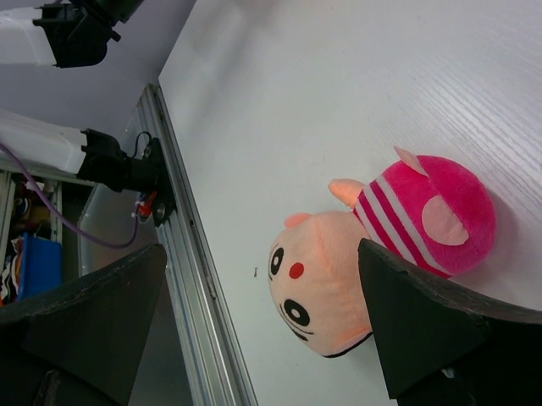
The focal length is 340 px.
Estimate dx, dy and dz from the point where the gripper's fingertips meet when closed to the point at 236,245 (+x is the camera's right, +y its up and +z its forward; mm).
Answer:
(-43, -34, 298)

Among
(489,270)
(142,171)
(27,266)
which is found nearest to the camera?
(489,270)

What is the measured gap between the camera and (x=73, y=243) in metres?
2.093

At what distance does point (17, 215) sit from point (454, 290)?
2.718 metres

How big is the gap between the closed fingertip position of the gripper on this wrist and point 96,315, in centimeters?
7.3

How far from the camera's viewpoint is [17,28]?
0.405 metres

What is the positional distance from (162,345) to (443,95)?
21.24 inches

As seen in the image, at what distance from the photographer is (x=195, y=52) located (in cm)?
64.2

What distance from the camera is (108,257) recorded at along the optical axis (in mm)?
836

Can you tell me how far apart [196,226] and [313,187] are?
0.250 m

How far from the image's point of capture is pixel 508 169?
0.229m

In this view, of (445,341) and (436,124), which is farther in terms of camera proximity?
(436,124)

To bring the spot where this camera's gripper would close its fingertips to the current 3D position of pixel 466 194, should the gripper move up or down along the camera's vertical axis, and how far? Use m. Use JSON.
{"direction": "up", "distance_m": 0.025}

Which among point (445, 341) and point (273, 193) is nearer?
point (445, 341)

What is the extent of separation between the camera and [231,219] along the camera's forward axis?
1.524 ft

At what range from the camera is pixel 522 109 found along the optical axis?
229 mm

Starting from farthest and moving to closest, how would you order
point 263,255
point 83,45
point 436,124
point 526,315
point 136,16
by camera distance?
point 136,16 → point 83,45 → point 263,255 → point 436,124 → point 526,315

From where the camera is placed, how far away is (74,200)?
244.5cm

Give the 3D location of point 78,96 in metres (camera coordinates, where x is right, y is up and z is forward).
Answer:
(-0.449, 0.252, 0.766)

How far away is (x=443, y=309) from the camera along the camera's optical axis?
7.5cm

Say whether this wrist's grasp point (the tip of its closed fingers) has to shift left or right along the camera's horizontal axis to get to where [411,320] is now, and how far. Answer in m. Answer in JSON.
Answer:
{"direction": "right", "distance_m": 0.044}

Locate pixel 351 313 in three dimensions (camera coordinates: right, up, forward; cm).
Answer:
(5.2, -7.1, 22.0)

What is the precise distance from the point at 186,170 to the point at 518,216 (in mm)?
491

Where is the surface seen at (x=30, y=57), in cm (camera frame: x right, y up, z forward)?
(-31.7, 19.3, 43.2)

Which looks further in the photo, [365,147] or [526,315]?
[365,147]

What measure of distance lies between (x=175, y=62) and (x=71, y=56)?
28.8 centimetres

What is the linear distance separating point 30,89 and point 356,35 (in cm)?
71.8
